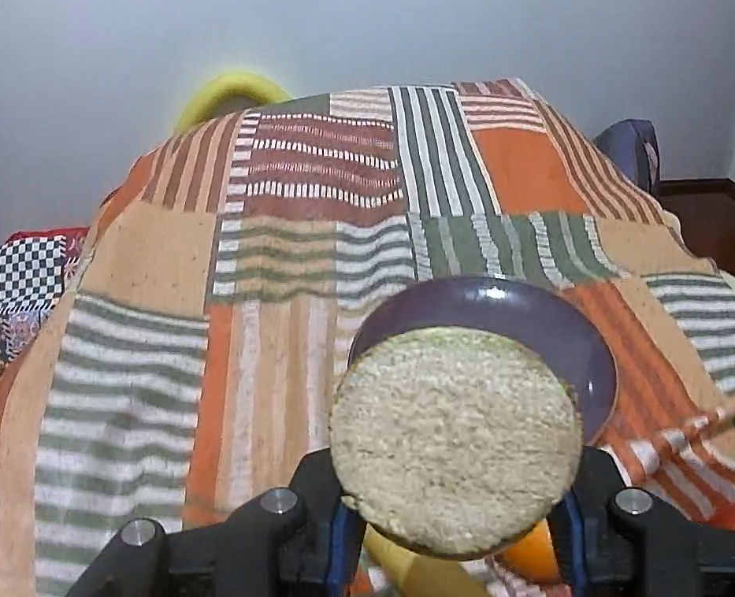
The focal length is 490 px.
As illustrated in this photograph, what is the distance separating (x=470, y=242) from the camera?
47.4cm

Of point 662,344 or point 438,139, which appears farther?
point 438,139

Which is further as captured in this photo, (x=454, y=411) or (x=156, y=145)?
(x=156, y=145)

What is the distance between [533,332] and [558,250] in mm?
159

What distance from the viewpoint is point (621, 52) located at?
1.317 metres

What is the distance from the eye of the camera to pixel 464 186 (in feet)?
1.748

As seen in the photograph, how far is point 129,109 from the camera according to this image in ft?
3.777

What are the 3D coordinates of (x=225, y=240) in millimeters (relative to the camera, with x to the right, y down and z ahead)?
(-138, -54, 453)

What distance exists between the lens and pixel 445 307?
38.4 centimetres

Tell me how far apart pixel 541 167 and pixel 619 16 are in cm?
116.2

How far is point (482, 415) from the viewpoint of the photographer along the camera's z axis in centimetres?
8.1

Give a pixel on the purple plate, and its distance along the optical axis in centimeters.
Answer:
(568, 320), 35.7 centimeters

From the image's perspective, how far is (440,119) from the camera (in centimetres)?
62.0

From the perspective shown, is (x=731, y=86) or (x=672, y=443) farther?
(x=731, y=86)

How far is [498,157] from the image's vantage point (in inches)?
22.50

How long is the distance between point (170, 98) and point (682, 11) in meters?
1.708

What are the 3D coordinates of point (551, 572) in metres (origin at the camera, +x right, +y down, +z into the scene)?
(0.087, 0.142, 0.206)

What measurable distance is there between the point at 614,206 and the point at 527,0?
3.297 ft
